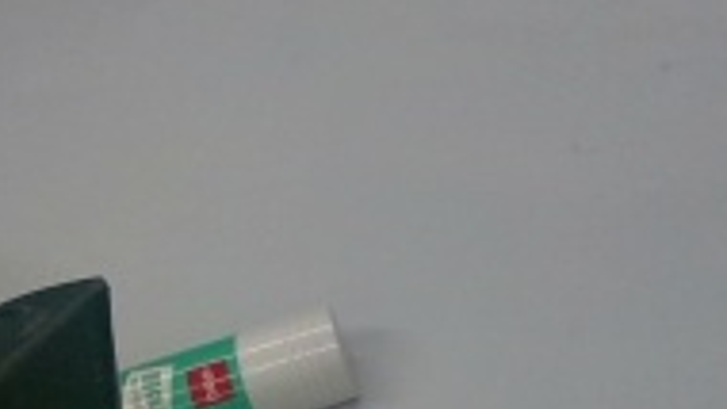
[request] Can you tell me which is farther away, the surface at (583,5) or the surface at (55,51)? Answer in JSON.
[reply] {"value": "surface at (55,51)"}
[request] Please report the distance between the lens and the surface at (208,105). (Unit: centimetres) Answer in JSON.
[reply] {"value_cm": 33}
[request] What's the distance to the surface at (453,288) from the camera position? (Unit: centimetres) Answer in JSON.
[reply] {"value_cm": 24}
